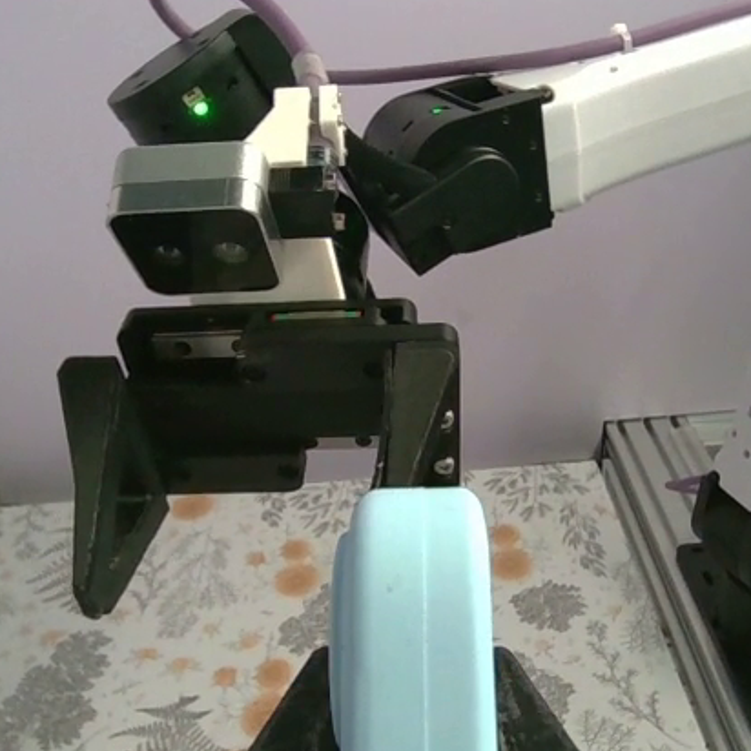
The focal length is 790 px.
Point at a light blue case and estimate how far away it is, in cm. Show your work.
Pixel: (411, 642)
Edge pixels: (331, 672), (493, 665)
Span in the image = √((493 - 331)² + (672 - 665)²) = 162 px
Real span ≈ 1.4 cm
Depth = focal length · real span / span in the image = 790 · 1.4 / 162 = 6.8 cm
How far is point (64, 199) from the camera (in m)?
0.75
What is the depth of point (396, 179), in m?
0.31
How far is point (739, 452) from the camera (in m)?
0.53
